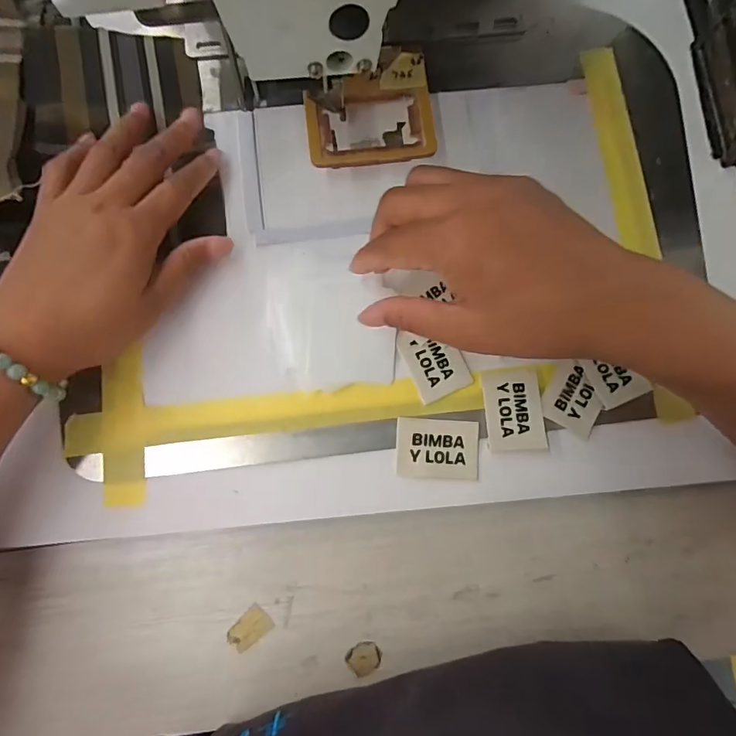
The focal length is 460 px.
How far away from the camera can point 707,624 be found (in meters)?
0.28

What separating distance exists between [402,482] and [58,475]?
203 millimetres

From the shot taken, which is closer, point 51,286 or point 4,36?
point 51,286

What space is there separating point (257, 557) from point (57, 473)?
12.8 cm

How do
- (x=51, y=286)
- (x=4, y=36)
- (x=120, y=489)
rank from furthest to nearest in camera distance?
(x=4, y=36)
(x=120, y=489)
(x=51, y=286)

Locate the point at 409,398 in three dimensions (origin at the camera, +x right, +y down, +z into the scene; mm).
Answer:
(25, 19, 280)

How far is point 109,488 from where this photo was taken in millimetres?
269

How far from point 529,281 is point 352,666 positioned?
0.24 meters

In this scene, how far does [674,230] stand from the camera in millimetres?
307

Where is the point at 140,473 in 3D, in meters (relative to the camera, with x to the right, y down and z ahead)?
(-0.134, 0.062, 0.272)

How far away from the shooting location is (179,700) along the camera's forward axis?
0.27 metres

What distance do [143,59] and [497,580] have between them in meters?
0.42

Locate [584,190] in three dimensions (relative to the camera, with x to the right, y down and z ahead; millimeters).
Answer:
(145, -119, 310)

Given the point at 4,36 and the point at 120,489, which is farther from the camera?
the point at 4,36

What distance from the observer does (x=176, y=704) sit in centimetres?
26.6

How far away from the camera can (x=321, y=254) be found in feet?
0.98

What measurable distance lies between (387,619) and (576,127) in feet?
1.14

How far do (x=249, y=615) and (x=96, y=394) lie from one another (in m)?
0.16

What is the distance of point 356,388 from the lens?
28.2 cm

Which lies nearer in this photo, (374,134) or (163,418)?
(163,418)

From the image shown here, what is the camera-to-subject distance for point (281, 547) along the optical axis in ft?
0.93

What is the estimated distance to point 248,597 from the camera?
0.28 m

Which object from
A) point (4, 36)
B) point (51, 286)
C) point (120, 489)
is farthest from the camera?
point (4, 36)
